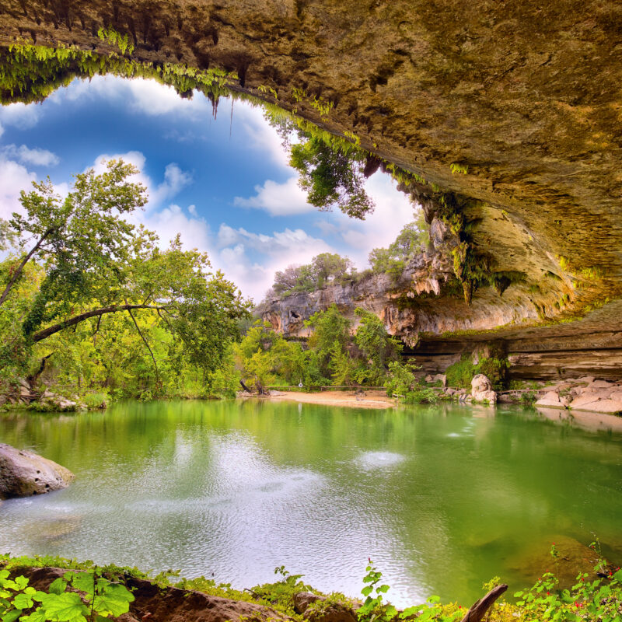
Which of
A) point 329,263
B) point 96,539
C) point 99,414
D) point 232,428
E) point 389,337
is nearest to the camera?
point 96,539

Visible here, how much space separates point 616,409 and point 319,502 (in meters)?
16.5

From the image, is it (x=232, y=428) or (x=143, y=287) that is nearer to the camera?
(x=143, y=287)

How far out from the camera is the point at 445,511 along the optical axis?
564 centimetres

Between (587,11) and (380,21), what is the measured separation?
39.5 inches

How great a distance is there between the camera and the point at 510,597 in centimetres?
335

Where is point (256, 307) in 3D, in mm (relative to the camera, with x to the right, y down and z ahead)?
(-5474, -354, 36688)

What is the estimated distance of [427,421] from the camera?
1468 centimetres

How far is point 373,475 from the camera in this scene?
299 inches

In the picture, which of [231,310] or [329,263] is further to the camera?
[329,263]

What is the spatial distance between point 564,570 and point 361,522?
2.45m

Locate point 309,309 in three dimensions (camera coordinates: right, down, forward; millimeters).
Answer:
(-100, -100, 30969)

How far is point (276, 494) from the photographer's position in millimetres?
6484

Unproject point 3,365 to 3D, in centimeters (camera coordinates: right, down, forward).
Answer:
(-544, 96, 641)

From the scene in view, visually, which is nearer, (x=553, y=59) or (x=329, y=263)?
(x=553, y=59)

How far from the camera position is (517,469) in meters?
7.98

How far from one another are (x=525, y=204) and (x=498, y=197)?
13.8 inches

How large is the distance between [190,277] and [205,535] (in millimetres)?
4920

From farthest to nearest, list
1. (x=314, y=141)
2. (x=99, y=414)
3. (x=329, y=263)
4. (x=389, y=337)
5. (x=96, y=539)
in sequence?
(x=329, y=263)
(x=389, y=337)
(x=99, y=414)
(x=314, y=141)
(x=96, y=539)

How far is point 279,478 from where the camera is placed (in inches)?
291

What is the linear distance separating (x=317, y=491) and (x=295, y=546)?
2.07 m

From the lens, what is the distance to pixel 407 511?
5684mm

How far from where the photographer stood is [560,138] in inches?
115
